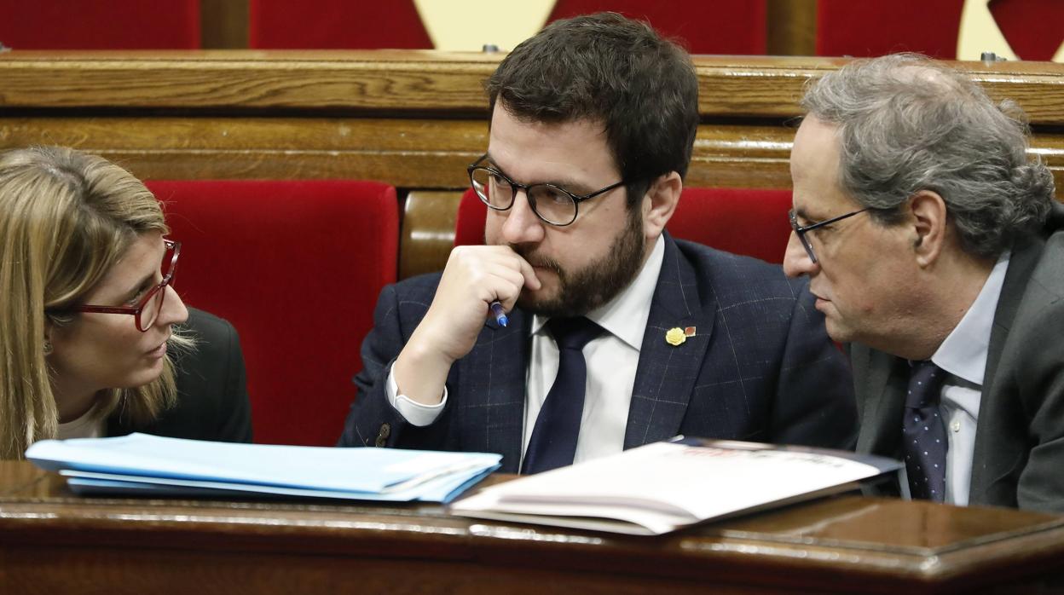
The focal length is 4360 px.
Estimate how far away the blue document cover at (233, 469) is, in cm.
347.3
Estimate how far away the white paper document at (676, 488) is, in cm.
343.0
